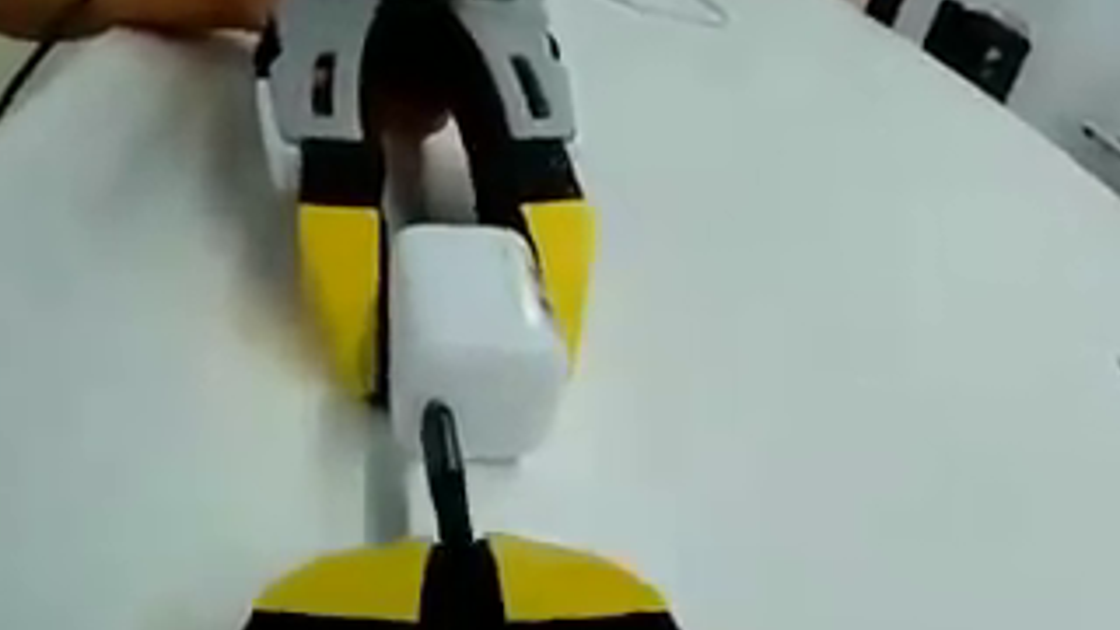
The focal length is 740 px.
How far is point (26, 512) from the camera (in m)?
0.123
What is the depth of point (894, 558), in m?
0.166
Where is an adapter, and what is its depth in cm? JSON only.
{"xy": [477, 341], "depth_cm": 15.5}
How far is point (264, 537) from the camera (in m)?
0.138
